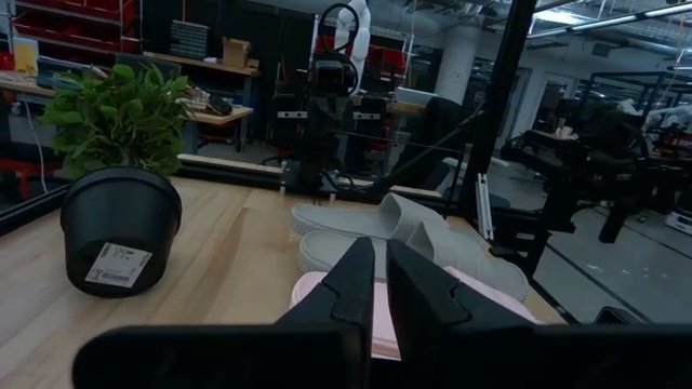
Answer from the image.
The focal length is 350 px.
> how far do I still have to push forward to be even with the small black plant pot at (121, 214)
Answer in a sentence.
Along the tool axis, the small black plant pot at (121, 214) sits beyond the tool tip by 220 millimetres.
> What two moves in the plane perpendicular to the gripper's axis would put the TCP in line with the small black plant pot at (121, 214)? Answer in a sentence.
The in-plane displacement from the gripper axis to the small black plant pot at (121, 214) amounts to 235 millimetres to the left and 78 millimetres down.
